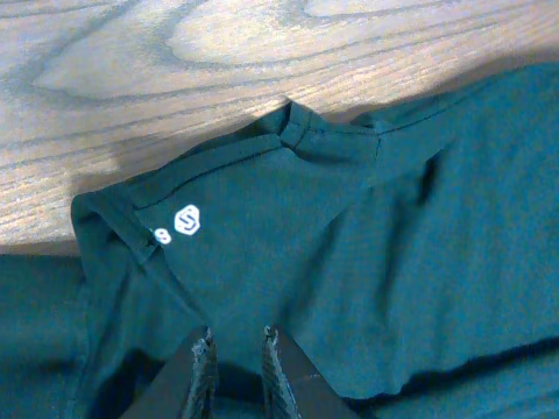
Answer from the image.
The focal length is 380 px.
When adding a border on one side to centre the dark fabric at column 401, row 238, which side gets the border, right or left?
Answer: right
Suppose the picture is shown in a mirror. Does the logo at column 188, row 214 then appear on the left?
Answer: no
